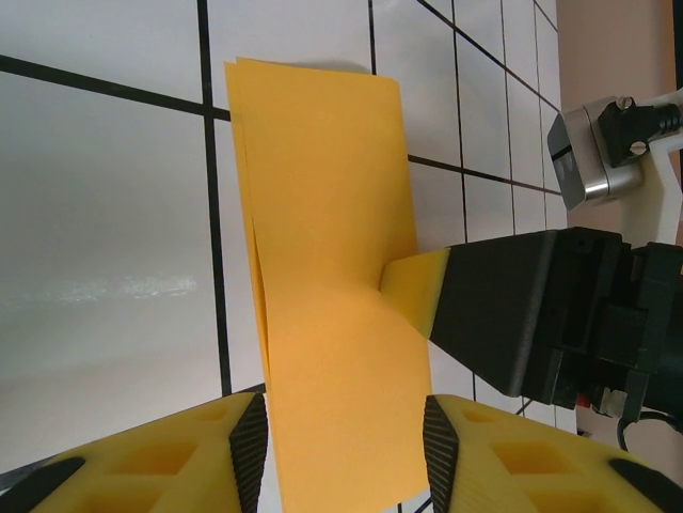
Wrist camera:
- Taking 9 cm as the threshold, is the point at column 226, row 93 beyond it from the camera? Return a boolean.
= True
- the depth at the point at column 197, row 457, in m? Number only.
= 0.065
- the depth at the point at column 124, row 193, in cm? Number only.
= 12.2
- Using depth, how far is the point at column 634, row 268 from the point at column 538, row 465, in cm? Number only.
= 9.9
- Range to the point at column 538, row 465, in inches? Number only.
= 2.8
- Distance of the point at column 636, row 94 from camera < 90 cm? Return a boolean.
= True
